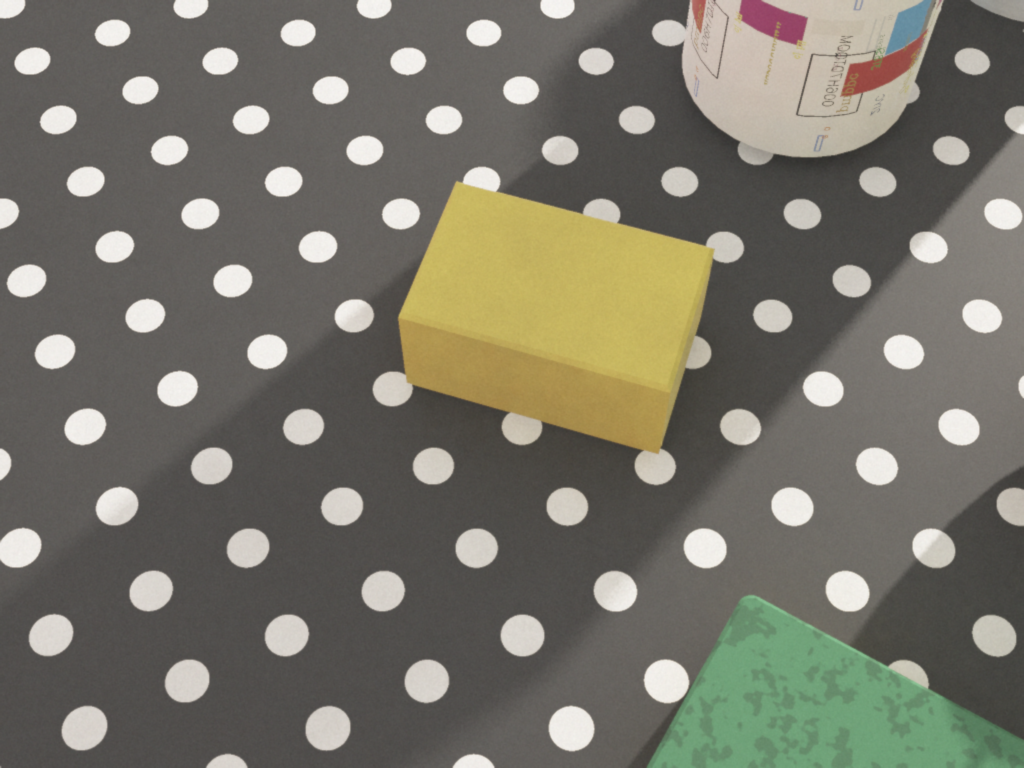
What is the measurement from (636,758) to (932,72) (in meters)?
0.221

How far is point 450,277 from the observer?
1.148 ft

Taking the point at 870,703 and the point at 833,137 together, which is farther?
the point at 833,137

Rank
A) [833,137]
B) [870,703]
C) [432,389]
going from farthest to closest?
[833,137] → [432,389] → [870,703]

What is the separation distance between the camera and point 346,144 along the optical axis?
1.353ft

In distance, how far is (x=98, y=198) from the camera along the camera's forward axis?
40.3cm

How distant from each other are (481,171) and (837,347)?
10.9cm

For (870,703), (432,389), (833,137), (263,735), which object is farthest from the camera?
(833,137)

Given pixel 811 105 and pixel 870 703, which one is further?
pixel 811 105

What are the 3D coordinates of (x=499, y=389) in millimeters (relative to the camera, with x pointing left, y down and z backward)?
(3, 1, -360)

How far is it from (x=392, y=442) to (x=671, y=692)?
9.2cm

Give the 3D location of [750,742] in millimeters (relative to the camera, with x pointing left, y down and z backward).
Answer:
(-49, 74, -301)

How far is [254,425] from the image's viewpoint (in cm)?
36.8

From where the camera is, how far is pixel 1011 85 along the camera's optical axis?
0.423 metres

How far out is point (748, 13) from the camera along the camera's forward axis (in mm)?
367

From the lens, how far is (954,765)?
0.299 m

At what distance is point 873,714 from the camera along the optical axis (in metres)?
0.304

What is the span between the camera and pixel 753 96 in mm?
388

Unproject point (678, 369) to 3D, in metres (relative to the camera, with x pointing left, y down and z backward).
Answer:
(-0.039, -0.003, -0.343)

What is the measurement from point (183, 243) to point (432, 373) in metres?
0.084

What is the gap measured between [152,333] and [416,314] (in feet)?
0.263

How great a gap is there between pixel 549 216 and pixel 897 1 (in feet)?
0.324

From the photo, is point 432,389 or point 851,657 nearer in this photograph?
point 851,657
